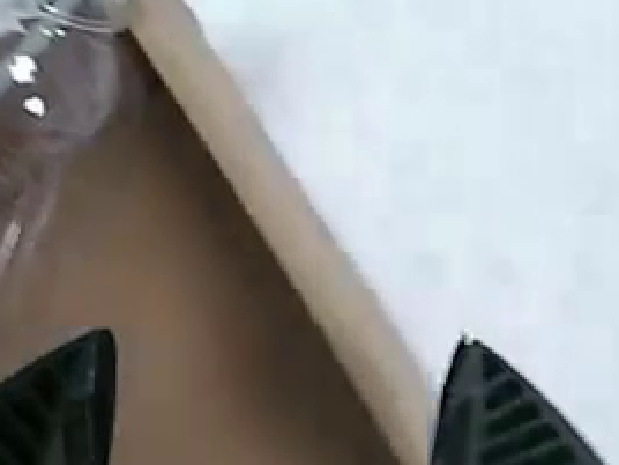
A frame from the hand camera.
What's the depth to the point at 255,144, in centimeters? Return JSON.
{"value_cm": 18.3}
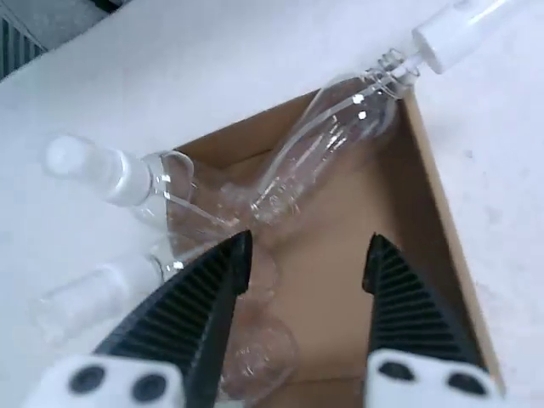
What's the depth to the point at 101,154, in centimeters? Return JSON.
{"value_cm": 15.3}
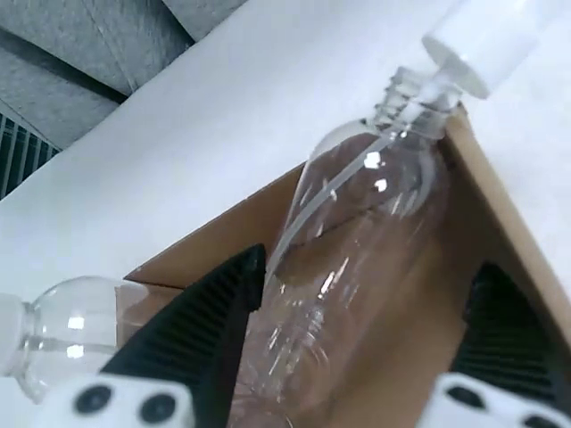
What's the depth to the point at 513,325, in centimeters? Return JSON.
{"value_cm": 9.8}
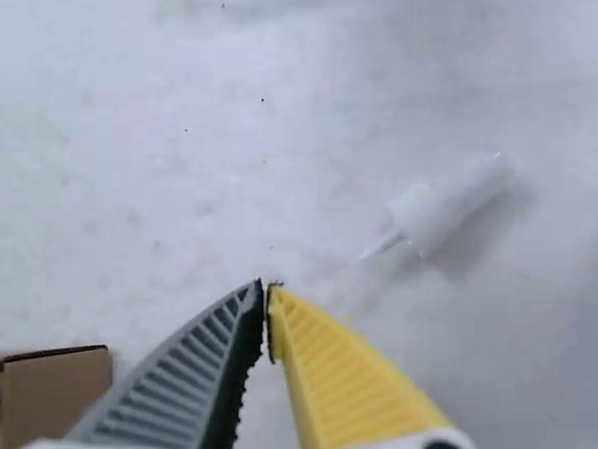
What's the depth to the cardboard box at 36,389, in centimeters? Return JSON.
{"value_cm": 17.0}
